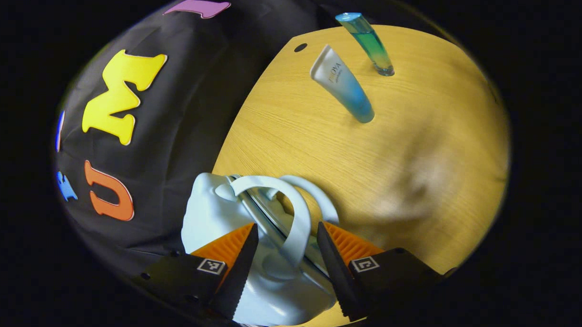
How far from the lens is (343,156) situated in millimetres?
196

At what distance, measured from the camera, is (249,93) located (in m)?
0.483

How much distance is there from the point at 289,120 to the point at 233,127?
0.896 ft

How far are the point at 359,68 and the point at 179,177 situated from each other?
64.7 cm

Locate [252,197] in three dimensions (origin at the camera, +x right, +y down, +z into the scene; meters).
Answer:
(-0.047, 0.049, 0.180)

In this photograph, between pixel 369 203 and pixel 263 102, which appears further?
pixel 263 102

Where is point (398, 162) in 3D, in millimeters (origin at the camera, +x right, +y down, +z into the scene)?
(122, -1, 142)

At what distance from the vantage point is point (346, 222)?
0.543 feet

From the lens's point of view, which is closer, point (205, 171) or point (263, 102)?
point (263, 102)

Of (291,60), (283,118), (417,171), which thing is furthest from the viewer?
(291,60)

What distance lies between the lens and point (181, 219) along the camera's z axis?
1.700 feet

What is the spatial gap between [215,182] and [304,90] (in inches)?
10.73

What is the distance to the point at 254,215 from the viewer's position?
152 mm

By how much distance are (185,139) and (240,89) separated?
0.884 ft

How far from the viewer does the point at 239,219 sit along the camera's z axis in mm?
143

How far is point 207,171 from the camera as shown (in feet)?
1.716

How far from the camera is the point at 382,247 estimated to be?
123 millimetres

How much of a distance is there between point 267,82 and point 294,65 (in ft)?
0.357

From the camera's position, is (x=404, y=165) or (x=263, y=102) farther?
(x=263, y=102)

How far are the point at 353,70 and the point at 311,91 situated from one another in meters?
0.102

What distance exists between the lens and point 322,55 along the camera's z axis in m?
0.097

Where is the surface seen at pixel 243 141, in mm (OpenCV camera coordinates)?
(-134, -71, 409)

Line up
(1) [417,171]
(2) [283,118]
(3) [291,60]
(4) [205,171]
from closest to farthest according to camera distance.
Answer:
(1) [417,171] → (2) [283,118] → (3) [291,60] → (4) [205,171]
